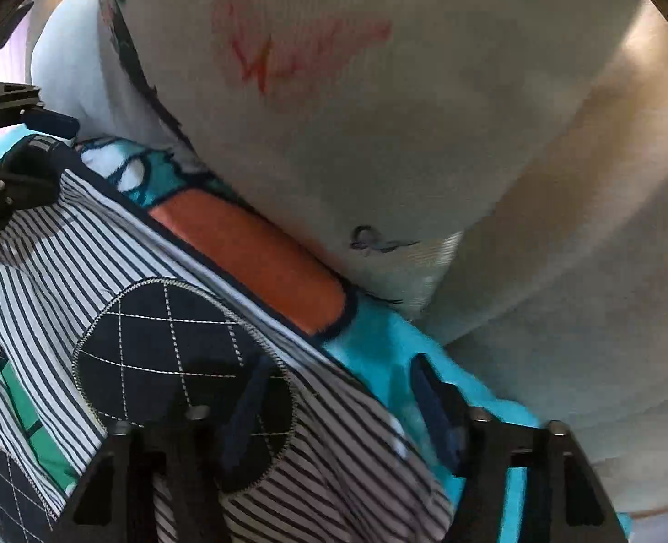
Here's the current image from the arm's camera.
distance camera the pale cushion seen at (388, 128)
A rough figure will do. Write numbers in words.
six centimetres
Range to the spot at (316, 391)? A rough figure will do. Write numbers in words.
eleven centimetres
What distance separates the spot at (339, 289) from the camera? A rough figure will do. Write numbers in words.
sixteen centimetres
